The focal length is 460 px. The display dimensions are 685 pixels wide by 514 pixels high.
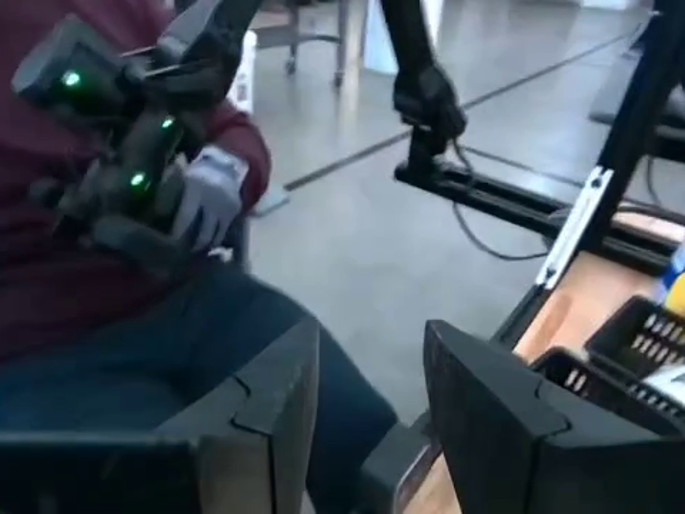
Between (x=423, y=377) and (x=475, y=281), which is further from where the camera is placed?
(x=475, y=281)

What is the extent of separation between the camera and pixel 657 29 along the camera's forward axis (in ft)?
1.482

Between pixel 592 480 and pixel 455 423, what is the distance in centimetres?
3.8

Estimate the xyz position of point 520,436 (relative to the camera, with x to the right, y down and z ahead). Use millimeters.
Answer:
(24, 24, 63)

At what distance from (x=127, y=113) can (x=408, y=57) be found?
41.8cm

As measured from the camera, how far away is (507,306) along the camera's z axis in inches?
71.09

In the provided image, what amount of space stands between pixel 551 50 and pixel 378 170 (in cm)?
354.0

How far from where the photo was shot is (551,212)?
638 mm

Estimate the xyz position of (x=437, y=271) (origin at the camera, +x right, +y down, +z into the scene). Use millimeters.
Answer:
(398, 63, 1963)

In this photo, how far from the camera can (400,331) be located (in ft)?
5.410

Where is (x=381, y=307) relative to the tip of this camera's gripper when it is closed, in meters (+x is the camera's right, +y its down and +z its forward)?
(0.139, 0.172, 1.641)

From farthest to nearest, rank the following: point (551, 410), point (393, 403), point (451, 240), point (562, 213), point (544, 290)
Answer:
point (451, 240) → point (393, 403) → point (562, 213) → point (544, 290) → point (551, 410)

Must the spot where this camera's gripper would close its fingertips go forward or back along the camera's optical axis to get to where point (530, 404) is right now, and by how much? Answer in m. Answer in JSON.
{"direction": "back", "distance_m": 0.043}

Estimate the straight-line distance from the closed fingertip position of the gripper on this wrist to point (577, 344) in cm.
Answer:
41.1

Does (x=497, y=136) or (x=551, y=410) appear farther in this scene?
(x=497, y=136)

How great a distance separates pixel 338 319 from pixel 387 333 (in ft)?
0.598

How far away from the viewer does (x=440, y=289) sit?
1.864 meters

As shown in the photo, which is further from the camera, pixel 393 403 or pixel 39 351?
pixel 393 403

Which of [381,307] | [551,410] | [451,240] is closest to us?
[551,410]

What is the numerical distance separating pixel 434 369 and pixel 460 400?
15 millimetres

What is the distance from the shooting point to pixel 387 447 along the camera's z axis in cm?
28.5

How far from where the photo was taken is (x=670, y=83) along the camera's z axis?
1.528 ft

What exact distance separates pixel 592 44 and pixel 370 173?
393.4cm

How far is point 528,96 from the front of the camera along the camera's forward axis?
416.9cm

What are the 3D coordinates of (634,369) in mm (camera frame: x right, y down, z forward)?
(262, 101, 421)

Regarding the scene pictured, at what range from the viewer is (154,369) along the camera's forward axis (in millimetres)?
609

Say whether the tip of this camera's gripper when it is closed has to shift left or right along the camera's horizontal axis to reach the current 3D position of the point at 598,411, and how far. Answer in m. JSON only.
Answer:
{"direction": "right", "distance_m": 0.029}
